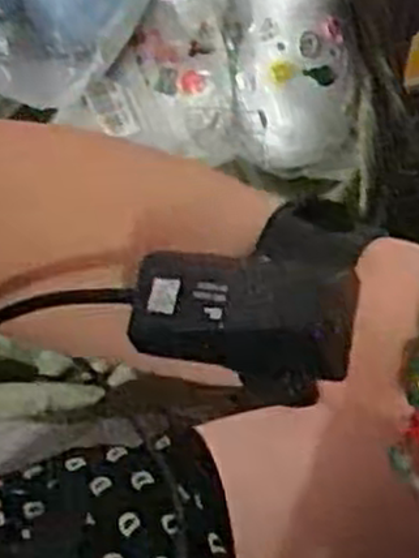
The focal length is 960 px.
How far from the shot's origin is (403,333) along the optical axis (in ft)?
1.021

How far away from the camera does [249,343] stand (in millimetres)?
295

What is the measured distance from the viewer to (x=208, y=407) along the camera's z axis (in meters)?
0.685

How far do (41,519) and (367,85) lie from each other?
487mm

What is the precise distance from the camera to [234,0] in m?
0.827

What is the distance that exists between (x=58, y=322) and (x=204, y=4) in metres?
0.527

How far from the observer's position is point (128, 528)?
1.850 feet

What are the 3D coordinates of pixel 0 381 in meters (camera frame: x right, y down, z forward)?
(-0.144, 0.070, 0.694)

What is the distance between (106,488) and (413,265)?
1.047 ft

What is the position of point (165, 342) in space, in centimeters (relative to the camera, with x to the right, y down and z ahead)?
(-1.4, 1.9, 30.8)

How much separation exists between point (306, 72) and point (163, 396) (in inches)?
12.96

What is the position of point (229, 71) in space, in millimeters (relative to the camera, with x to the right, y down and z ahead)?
(17, -184, 840)

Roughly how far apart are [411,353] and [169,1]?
59.5cm

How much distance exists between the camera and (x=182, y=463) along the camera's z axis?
592mm

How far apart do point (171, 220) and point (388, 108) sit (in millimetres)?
552

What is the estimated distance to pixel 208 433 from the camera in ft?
2.045

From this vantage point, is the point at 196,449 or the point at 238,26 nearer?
the point at 196,449

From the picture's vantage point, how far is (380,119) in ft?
2.818

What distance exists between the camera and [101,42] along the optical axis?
0.788 meters
